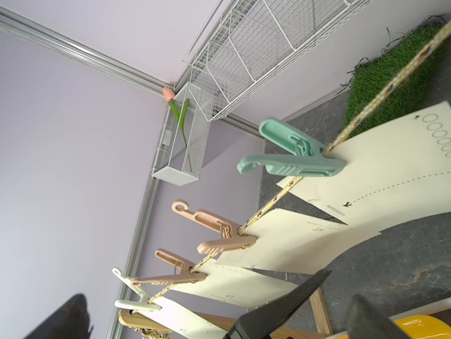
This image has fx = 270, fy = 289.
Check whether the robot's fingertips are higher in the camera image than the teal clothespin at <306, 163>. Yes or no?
No.
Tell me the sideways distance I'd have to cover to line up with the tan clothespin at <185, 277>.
Roughly 3 centimeters to the left.
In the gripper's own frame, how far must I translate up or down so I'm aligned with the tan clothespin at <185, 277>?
Shift 14 centimeters down.
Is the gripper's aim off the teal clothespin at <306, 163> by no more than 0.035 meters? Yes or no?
no
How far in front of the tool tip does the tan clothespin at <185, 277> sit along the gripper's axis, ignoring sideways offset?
13 centimeters forward.
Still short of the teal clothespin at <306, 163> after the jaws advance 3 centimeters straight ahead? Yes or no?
yes
